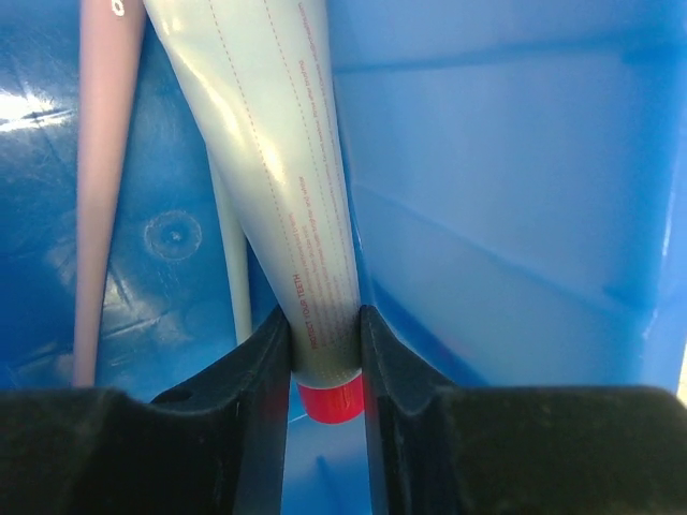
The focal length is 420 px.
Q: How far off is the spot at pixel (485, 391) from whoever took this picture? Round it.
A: 3 centimetres, roughly.
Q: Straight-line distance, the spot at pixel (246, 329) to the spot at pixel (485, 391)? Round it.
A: 13 centimetres or so.
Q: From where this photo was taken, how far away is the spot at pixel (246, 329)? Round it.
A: Roughly 15 centimetres.
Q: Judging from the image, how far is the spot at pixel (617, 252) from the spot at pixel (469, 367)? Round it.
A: The distance is about 6 centimetres.
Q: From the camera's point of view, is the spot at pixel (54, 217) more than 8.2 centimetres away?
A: Yes.
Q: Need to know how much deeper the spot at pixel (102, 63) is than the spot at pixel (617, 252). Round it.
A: The spot at pixel (102, 63) is 5 centimetres farther back.
